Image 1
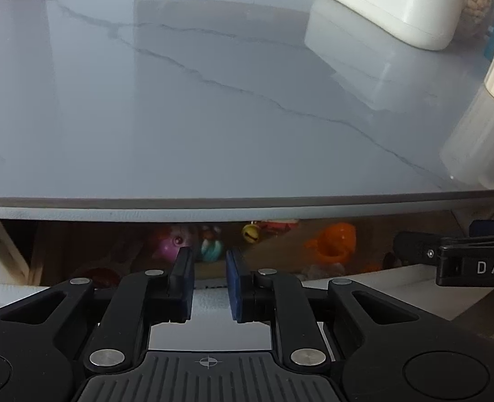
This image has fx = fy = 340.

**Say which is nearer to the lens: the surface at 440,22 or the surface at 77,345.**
The surface at 77,345.

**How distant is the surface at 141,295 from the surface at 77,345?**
About 2.2cm apart.

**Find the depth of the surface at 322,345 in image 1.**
It's about 6.8cm away.

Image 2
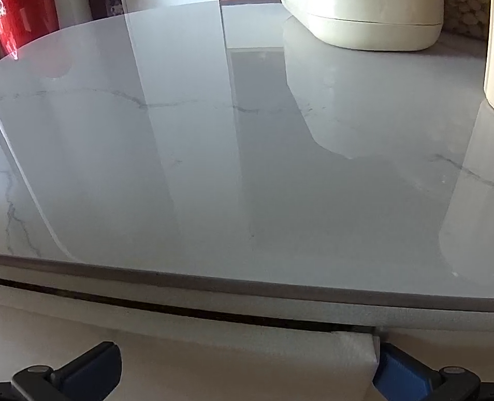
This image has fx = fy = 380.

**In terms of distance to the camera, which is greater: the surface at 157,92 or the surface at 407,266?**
The surface at 157,92 is further away.

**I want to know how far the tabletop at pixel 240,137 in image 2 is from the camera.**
Approximately 18.6cm.

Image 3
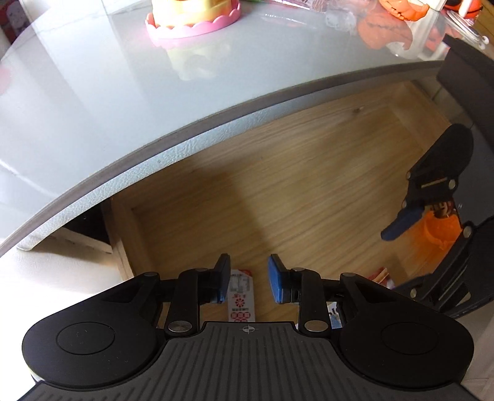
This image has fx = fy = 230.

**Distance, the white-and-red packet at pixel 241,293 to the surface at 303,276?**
The distance is about 11.1cm.

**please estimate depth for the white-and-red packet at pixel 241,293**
About 19.1cm.

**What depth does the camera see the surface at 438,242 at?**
About 20.8cm from the camera.

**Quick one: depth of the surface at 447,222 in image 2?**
The camera is 13.0cm from the surface at 447,222 in image 2.

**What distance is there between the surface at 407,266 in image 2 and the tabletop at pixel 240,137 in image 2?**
10.2cm or so.

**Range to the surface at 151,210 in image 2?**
About 14.6cm from the camera.

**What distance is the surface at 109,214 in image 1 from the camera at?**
About 15.8cm from the camera.

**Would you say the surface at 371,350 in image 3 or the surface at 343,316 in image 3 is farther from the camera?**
The surface at 343,316 in image 3 is further away.

